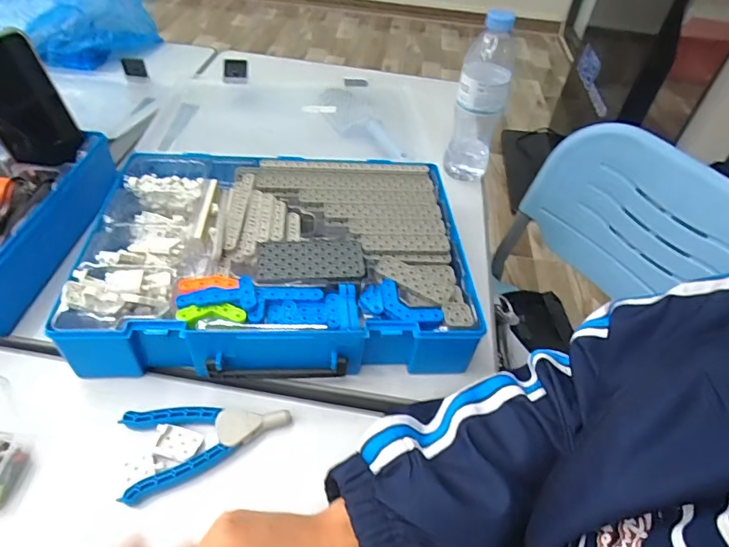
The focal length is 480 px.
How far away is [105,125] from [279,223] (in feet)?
1.91

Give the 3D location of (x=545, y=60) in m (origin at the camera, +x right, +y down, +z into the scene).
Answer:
(0.967, -1.140, 2.552)

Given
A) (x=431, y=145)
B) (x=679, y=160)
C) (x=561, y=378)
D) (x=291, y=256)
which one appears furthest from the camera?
(x=431, y=145)

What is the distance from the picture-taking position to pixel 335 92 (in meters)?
0.75

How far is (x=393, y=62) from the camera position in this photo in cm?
253.3

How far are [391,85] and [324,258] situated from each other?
0.48 meters

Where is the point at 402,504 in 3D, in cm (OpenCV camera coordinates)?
(2.5, 15.1, 31.0)

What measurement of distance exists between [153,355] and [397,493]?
0.790 ft

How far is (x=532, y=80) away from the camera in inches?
90.53

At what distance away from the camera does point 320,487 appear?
1.303 ft

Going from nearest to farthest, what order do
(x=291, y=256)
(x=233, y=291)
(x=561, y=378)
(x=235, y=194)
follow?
(x=561, y=378) < (x=233, y=291) < (x=291, y=256) < (x=235, y=194)

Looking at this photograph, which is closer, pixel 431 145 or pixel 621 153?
pixel 621 153

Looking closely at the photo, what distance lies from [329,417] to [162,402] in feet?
0.48

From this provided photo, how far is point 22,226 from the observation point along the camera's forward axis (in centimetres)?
44.4

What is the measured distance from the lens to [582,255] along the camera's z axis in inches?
31.97

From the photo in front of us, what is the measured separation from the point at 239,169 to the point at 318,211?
0.369 ft

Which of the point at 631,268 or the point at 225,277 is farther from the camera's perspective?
the point at 631,268

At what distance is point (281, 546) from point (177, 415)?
150 millimetres

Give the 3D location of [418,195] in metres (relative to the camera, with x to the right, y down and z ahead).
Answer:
(0.061, -0.089, 0.537)

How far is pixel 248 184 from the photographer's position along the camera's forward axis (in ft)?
1.74

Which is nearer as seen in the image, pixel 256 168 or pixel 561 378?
pixel 561 378

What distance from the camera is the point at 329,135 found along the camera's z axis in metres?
0.73

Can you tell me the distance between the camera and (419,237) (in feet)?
1.59
